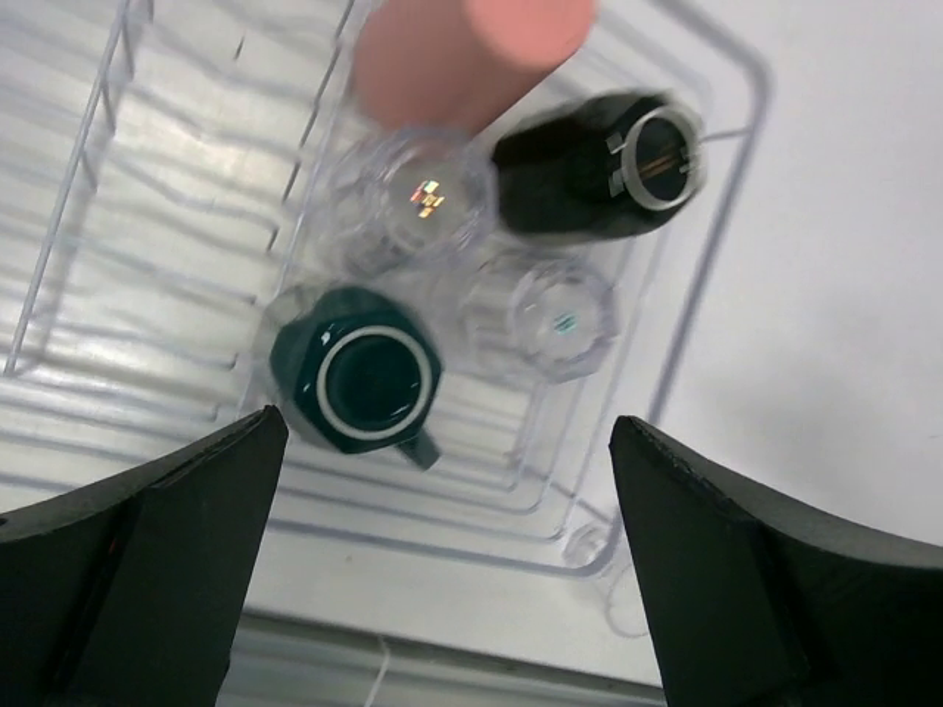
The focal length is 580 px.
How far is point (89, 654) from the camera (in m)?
0.07
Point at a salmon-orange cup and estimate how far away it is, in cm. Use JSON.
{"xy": [457, 52], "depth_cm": 22.9}
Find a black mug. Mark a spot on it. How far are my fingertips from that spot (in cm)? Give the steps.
Where the fingertips would meet: pixel (446, 425), depth ≈ 14.9 cm
Black mug: pixel (590, 162), depth ≈ 28.1 cm
Ahead = object depth − fingertip depth = 28.1 − 14.9 = 13.2 cm
Right of the fingertips ≈ 6.5 cm
Down from the fingertips ≈ -11.3 cm
Distance = √(ahead² + right² + down²) = √(13.2² + 6.5² + (-11.3)²) = 18.6 cm
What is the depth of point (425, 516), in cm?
41.0
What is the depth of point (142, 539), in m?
0.09
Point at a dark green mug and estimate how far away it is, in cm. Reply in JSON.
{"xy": [361, 383], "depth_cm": 23.3}
